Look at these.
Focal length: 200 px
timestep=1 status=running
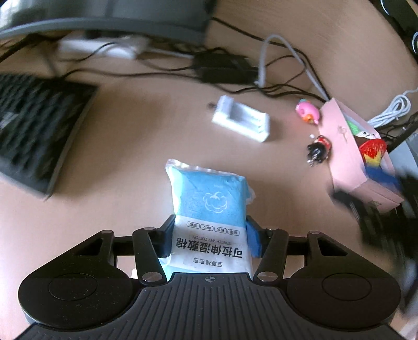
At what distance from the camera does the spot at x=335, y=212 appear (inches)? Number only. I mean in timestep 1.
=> 10.0
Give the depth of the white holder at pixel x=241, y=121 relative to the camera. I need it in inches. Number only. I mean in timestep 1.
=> 10.3
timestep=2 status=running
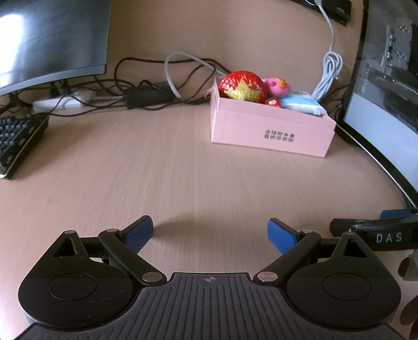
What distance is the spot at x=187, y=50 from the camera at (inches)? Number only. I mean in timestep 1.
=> 12.7
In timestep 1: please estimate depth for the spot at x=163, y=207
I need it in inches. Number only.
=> 7.2
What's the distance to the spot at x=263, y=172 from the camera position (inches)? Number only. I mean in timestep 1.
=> 9.6
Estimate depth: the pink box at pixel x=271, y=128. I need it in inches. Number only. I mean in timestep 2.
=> 10.8
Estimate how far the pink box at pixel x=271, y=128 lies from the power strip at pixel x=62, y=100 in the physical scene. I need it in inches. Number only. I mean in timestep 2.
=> 18.2
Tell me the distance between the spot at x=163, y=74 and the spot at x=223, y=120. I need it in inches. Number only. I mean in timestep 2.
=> 9.6
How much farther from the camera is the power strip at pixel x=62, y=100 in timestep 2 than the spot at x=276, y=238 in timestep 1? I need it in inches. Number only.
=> 10.1
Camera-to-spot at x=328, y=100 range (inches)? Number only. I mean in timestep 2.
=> 16.9
